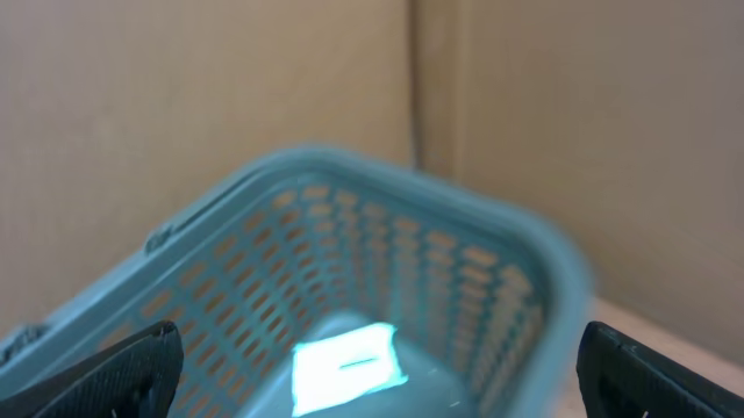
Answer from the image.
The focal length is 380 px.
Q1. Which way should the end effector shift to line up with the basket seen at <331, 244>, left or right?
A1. Left

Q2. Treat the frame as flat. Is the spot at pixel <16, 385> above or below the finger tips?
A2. Below

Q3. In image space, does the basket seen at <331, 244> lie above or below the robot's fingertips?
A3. Above

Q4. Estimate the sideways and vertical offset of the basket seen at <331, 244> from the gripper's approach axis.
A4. 4.6 centimeters to the left; 14.4 centimeters down

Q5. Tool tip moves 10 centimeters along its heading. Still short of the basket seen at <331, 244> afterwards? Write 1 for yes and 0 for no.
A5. 1

